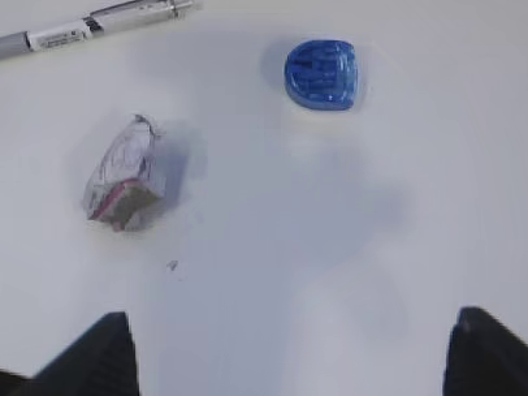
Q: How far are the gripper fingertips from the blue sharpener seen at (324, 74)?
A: Distance is 24.1 centimeters.
